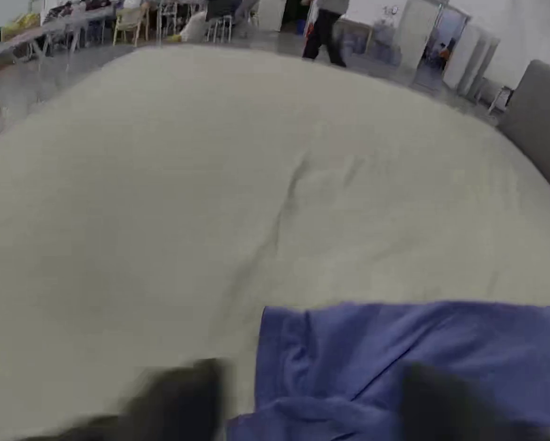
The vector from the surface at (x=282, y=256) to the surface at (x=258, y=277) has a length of 1.6 in.
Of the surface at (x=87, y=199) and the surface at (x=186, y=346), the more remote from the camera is the surface at (x=87, y=199).
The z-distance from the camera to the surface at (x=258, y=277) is 11.4 in.
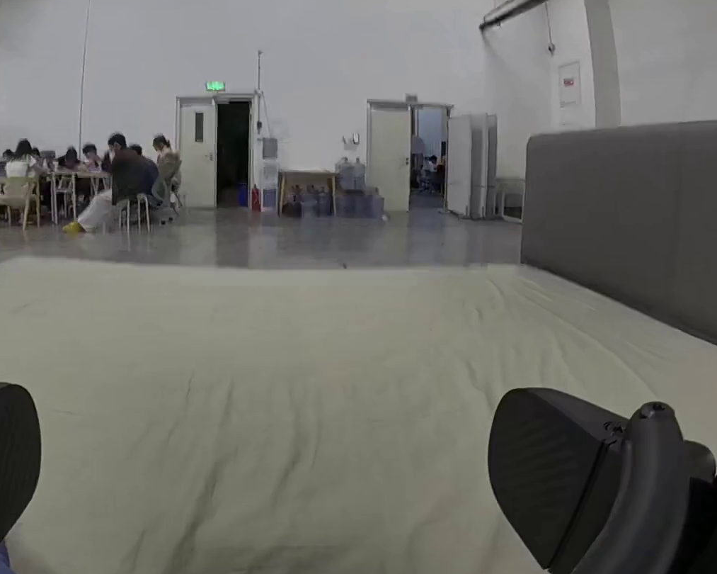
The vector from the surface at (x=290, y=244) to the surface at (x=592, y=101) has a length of 259.8 in.
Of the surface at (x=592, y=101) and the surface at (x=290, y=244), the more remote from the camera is the surface at (x=592, y=101).
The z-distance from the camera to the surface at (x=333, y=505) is 16.5 in.
